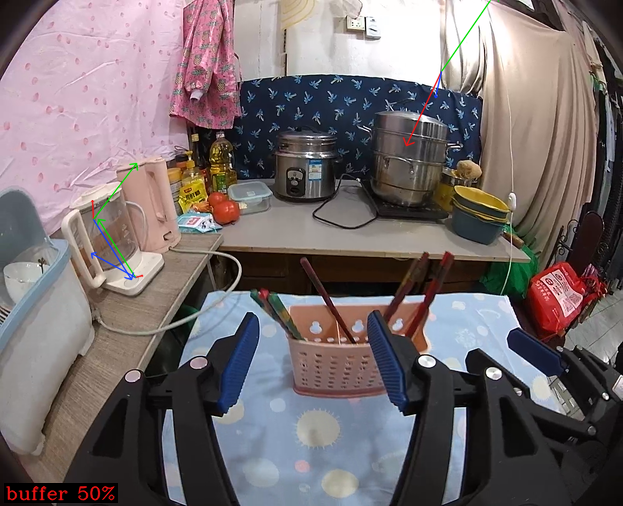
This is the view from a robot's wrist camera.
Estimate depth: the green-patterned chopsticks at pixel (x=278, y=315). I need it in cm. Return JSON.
{"answer_cm": 20.1}

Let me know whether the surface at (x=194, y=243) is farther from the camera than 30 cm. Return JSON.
{"answer": true}

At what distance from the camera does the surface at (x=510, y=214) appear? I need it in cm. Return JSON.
{"answer_cm": 59.6}

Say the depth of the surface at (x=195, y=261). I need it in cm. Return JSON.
{"answer_cm": 52.1}

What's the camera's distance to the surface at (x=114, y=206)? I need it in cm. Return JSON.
{"answer_cm": 35.9}

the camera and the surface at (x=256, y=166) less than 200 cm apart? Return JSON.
{"answer": true}

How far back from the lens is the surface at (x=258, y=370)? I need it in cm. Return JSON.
{"answer_cm": 36.1}

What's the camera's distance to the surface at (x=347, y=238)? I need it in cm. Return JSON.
{"answer_cm": 67.6}

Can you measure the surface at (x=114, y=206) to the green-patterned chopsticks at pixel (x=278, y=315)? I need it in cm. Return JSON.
{"answer_cm": 43.1}

